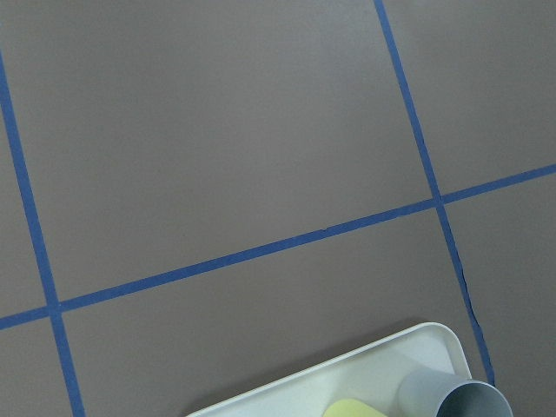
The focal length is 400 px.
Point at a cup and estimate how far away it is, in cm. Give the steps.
Position in the image: (429, 393)
Opposite edges: (398, 392), (500, 392)
Size in pixels = 500 − 398 = 102 px
Real size ≈ 9.7 cm
Distance from the camera = focal length × real size / size in pixels = 400 × 9.7 / 102 = 38.0 cm
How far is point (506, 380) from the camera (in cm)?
43.3
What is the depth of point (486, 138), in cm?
46.1
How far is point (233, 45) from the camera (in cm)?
42.4
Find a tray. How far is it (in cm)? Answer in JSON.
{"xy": [367, 373], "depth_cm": 40.8}
